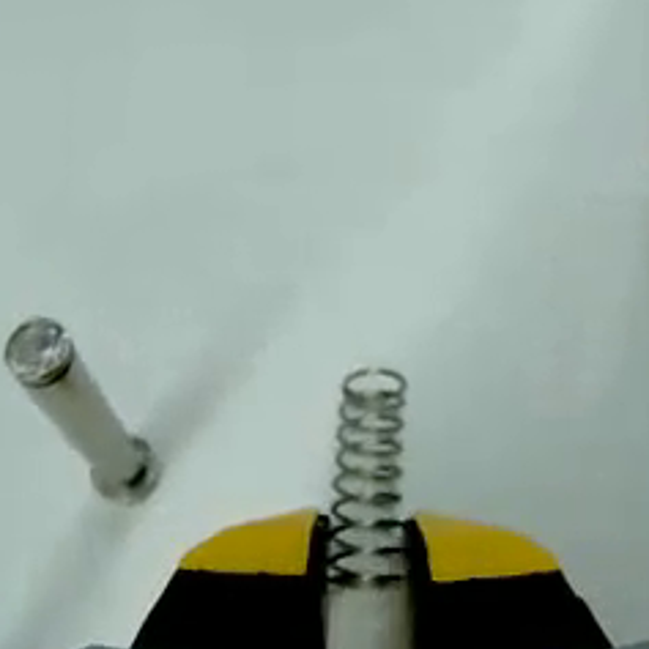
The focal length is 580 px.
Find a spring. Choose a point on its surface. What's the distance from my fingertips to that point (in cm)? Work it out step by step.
Where the fingertips would meet: pixel (371, 516), depth ≈ 11.6 cm
Spring: pixel (365, 538), depth ≈ 11.3 cm
Forward = object depth - fingertip depth = 11.3 - 11.6 = -0.3 cm
Right of the fingertips ≈ -0.1 cm
Down from the fingertips ≈ 0.4 cm
Total distance = sqrt(forward^2 + right^2 + down^2) = sqrt((-0.3)^2 + (-0.1)^2 + 0.4^2) = 0.5 cm
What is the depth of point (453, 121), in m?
0.221
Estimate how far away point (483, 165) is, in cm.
20.5
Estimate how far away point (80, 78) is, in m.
0.225
